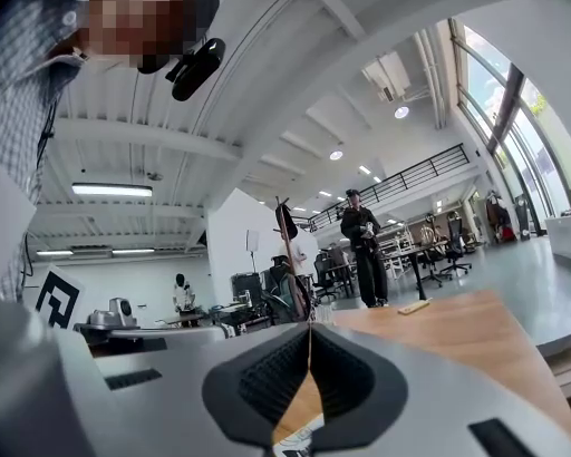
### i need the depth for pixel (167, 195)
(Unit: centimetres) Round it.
284 centimetres

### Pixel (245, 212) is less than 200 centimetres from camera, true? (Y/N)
N

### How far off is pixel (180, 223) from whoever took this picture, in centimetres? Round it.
395 centimetres

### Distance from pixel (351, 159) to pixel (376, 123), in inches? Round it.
61 inches

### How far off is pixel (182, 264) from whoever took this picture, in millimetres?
4540 millimetres

